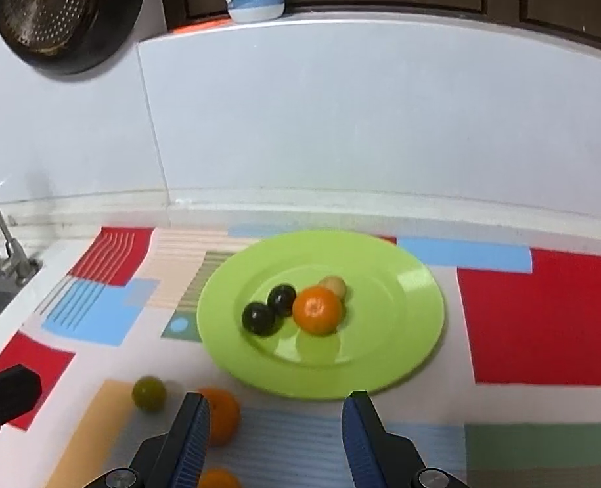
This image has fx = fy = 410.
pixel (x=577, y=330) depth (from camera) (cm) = 31.6
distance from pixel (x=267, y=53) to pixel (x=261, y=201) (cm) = 16.7
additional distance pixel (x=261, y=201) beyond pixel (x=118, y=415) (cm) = 18.5
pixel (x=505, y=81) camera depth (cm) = 33.4
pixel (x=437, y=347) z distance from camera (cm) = 31.6
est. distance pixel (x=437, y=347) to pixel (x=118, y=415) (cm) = 26.5
